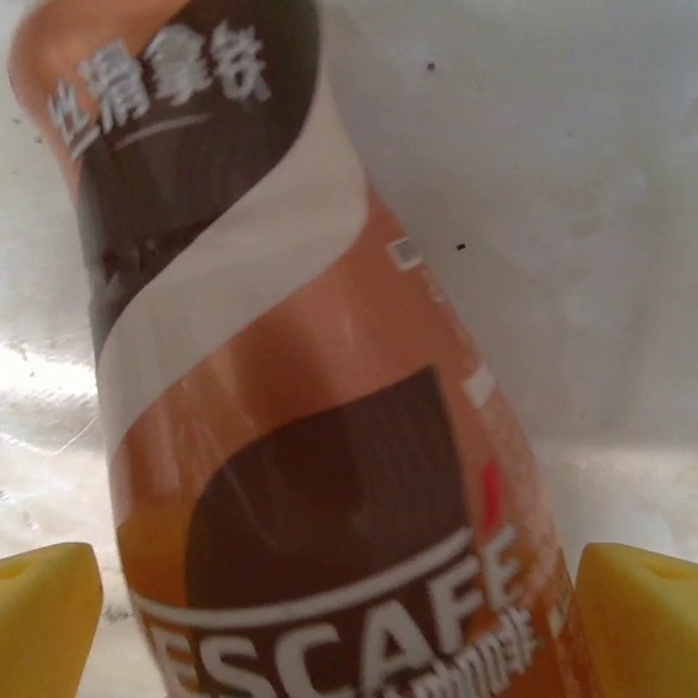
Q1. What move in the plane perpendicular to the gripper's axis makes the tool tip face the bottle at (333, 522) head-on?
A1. You'd go 0.1 cm to the left and 3.1 cm up.

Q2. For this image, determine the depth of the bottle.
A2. The camera is 5.9 cm from the bottle.

